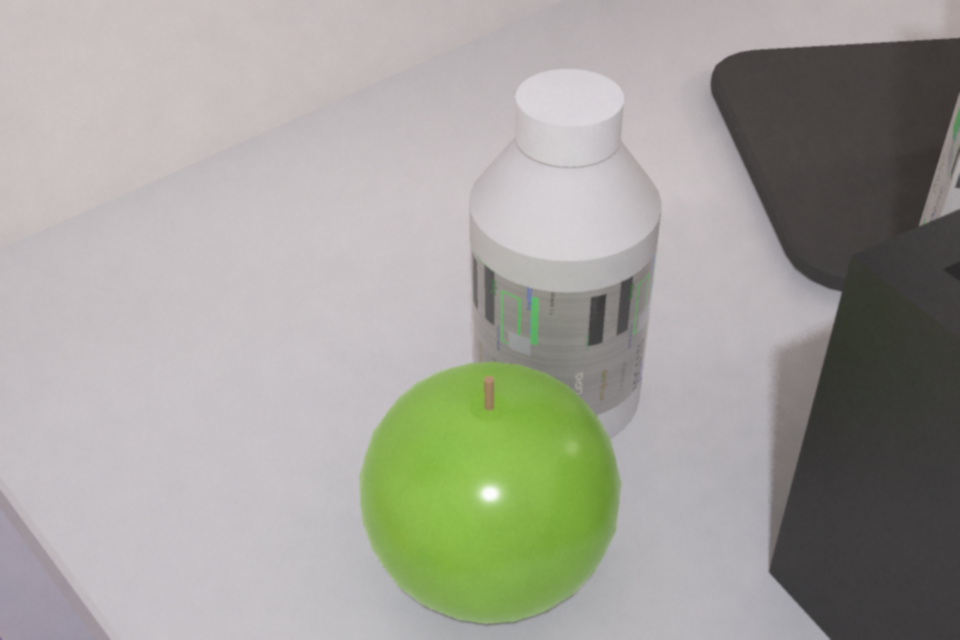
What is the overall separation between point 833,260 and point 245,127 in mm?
256

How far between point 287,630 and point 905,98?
35.9 cm

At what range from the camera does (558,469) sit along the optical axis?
0.293 meters

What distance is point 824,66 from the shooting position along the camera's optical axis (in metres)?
0.536

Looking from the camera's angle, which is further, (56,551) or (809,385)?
(809,385)

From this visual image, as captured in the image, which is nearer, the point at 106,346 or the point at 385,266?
the point at 106,346

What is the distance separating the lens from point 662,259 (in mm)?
449

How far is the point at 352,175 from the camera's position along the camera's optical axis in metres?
0.494

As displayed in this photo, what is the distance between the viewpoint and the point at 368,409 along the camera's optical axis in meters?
0.392

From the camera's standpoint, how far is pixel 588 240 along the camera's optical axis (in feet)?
1.059

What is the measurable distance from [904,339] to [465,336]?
0.626ft

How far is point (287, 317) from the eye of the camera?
1.401 feet

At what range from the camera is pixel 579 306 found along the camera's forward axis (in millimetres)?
335

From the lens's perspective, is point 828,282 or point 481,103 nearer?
point 828,282

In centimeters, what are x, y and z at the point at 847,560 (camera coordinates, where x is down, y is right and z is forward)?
(6.3, 9.6, 30.4)

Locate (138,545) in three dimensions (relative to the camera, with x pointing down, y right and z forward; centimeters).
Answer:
(6.8, -10.4, 35.1)

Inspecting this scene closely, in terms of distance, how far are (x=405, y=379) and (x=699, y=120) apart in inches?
8.08
